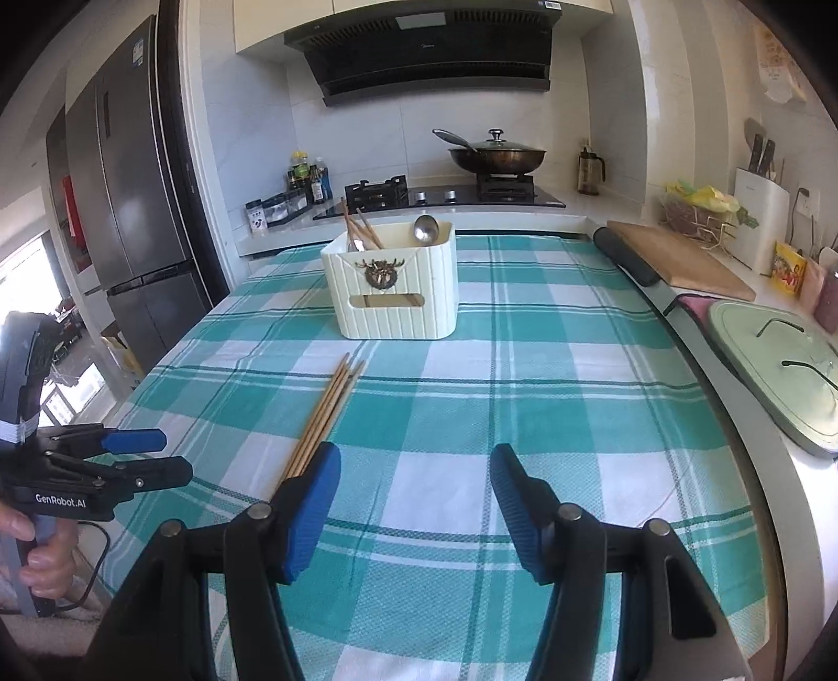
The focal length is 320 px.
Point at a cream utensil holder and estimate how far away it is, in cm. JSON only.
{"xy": [397, 292], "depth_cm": 37.6}
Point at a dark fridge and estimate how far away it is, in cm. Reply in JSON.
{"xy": [170, 289], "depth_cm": 93.7}
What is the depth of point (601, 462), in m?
0.239
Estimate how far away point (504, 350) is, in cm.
37.9
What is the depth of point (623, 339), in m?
0.369
